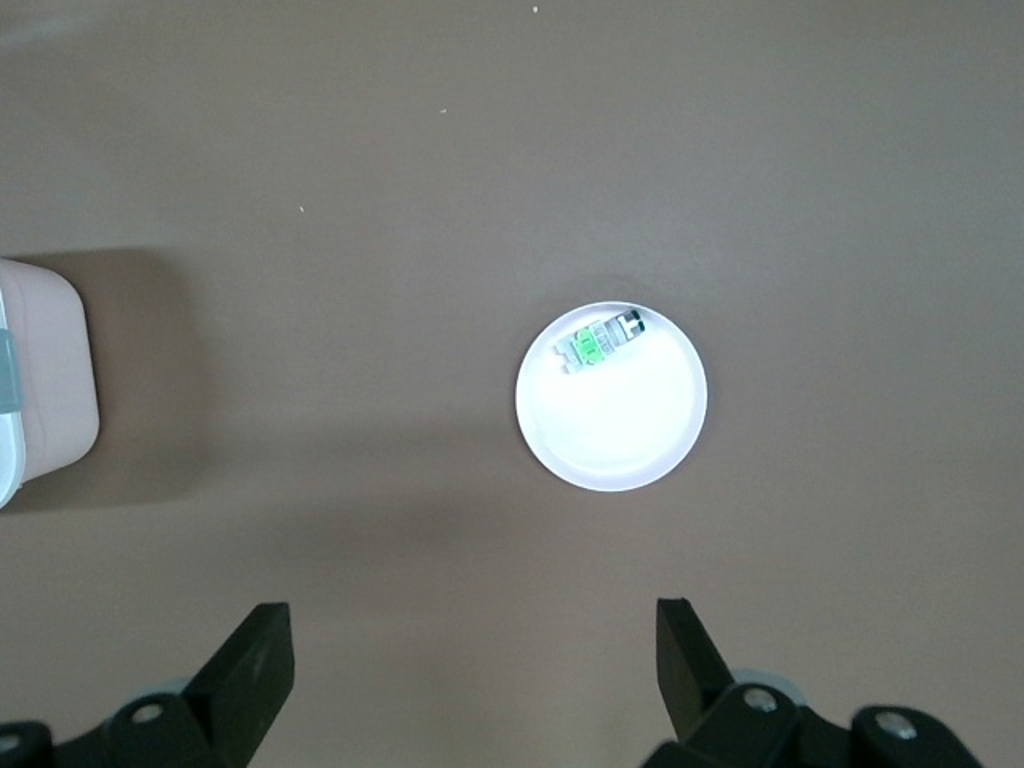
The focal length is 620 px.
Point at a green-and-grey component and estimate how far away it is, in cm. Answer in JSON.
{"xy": [584, 348], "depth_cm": 58.0}
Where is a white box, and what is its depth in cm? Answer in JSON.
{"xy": [48, 388], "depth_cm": 54.5}
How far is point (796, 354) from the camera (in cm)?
60.7
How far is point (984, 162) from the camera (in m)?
0.587
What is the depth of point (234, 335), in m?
0.615
